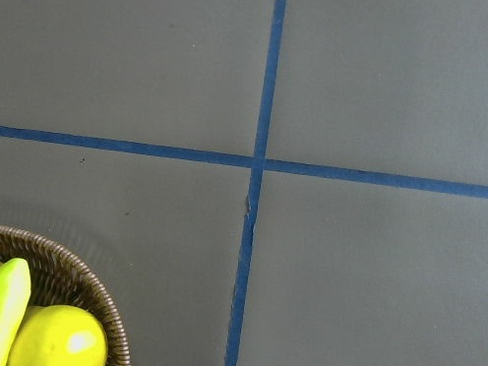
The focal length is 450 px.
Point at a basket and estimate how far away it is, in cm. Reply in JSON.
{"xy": [62, 279], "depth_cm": 38.8}
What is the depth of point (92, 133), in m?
0.419
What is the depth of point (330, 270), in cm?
38.0
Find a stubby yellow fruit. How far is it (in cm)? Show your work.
Position in the image: (58, 355)
Edges: (8, 358), (105, 358)
Size in the image = 105 - 8 = 97 px
Real size ≈ 6.8 cm
Depth = focal length · real size / size in the image = 450 · 6.8 / 97 = 31.5 cm
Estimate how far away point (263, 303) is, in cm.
38.3
